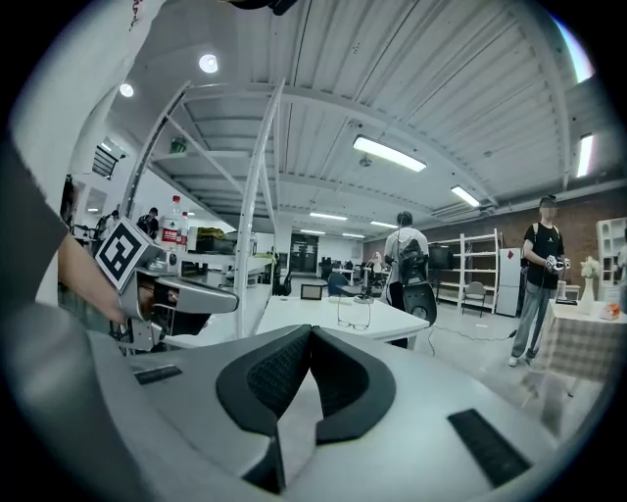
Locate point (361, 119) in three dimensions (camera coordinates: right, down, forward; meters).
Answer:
(0.571, -1.545, 1.363)

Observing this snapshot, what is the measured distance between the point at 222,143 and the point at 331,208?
3.755 meters

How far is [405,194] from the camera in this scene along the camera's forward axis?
11.204 ft

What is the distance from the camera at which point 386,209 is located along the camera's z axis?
13.885 ft

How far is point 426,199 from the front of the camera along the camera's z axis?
3.424m

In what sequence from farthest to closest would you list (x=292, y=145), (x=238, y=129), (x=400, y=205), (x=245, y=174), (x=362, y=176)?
(x=400, y=205), (x=362, y=176), (x=292, y=145), (x=238, y=129), (x=245, y=174)

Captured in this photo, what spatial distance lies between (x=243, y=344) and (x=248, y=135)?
122.1 centimetres

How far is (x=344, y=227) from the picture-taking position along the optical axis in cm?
471.3

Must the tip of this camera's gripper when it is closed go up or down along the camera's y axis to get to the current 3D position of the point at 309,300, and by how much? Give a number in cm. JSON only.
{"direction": "down", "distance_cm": 29.9}

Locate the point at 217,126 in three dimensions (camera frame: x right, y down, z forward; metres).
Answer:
(-0.639, -0.825, 0.716)

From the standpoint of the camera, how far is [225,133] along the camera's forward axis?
0.791 meters

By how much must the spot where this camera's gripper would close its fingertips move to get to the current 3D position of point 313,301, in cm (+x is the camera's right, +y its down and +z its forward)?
(0.3, 29.8, 87.2)

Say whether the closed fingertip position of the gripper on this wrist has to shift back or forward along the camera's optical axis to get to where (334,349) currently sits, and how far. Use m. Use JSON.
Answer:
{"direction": "back", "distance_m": 0.034}

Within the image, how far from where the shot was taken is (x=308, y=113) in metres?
1.531

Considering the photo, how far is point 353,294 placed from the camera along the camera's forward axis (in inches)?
71.65

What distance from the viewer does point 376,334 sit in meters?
0.524

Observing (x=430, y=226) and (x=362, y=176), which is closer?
(x=362, y=176)

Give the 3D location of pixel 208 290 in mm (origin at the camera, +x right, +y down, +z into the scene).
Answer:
(-128, 49, 155)

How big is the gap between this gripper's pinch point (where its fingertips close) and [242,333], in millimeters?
452

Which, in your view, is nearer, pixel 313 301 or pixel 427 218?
pixel 313 301

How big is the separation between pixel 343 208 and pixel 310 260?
6.264 ft

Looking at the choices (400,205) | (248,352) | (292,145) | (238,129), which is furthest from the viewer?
(400,205)

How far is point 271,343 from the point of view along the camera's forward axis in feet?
0.229

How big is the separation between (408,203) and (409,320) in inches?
163.25

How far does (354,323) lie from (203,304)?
649mm

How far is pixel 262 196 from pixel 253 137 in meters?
0.455

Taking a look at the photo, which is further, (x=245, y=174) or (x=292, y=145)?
(x=292, y=145)
